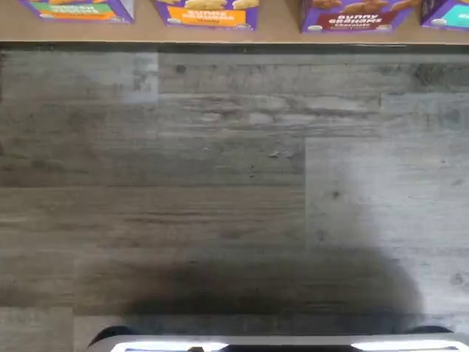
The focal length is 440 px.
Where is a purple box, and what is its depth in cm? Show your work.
Pixel: (114, 11)
Opposite edges: (33, 11), (133, 11)
Span in the image = 133 - 33 = 100 px
Actual span ≈ 14.1 cm
Depth = focal length × actual span / span in the image = 440 × 14.1 / 100 = 62.0 cm
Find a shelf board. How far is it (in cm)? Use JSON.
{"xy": [279, 27], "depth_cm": 67.6}
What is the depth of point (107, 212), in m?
0.75
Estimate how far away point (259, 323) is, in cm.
74.5
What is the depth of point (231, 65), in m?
0.74
